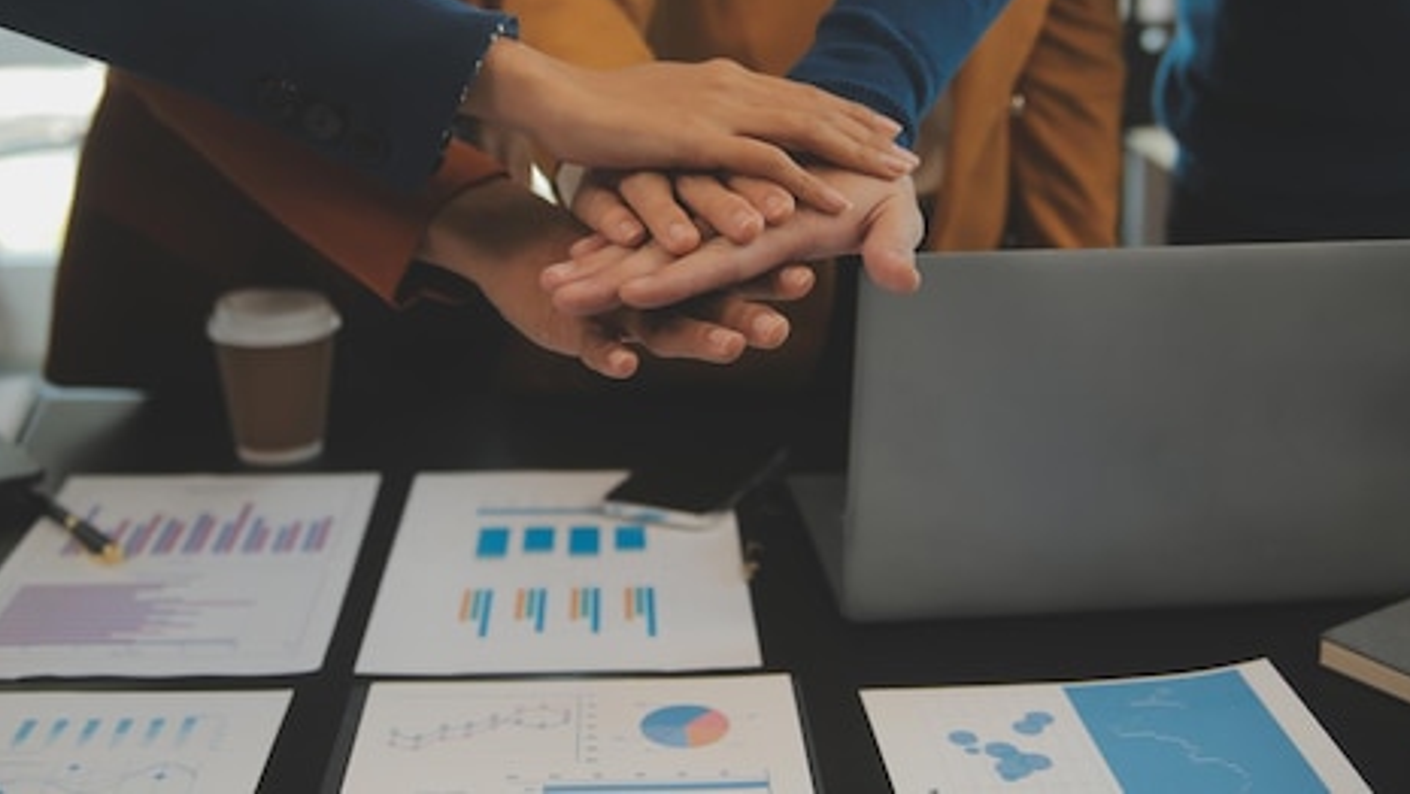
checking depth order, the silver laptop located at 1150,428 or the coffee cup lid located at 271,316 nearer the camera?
the silver laptop

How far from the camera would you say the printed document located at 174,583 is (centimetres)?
119.4 centimetres

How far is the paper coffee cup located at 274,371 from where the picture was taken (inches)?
52.5 inches

